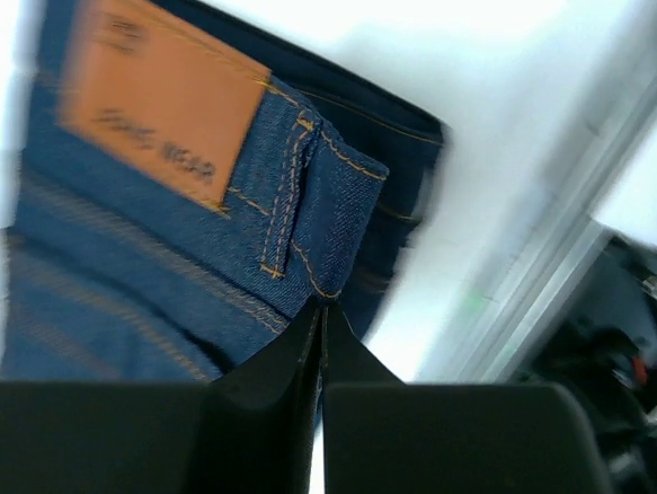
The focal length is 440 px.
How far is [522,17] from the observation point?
0.617 ft

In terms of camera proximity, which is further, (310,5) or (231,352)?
(231,352)

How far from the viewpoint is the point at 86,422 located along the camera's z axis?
33 mm

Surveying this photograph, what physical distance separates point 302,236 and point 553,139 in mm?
131

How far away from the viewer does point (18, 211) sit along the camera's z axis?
24.3cm

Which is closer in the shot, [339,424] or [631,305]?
[339,424]

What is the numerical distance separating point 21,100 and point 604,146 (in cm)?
28.6

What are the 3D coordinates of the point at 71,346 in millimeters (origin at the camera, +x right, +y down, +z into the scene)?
(-158, 62, 273)

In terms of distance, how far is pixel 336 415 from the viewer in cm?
3.3

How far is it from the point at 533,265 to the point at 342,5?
0.173 metres

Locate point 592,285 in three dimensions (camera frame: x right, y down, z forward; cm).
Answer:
(14.8, 2.2, 24.0)

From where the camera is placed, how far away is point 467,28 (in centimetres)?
19.1

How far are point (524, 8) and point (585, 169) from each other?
8.5 centimetres

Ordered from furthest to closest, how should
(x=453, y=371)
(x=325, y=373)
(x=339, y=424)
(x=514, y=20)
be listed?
(x=453, y=371) → (x=514, y=20) → (x=325, y=373) → (x=339, y=424)

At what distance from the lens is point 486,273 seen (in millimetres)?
250

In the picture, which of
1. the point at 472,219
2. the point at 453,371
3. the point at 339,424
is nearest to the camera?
the point at 339,424

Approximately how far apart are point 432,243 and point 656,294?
5.23 inches

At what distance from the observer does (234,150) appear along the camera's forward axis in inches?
8.48

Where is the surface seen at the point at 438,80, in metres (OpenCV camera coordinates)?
(0.050, -0.075, 0.200)

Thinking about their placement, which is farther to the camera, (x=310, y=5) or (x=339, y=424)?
(x=310, y=5)

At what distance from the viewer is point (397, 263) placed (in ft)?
0.793

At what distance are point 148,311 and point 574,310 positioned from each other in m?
0.247

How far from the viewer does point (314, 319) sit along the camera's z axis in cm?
12.1
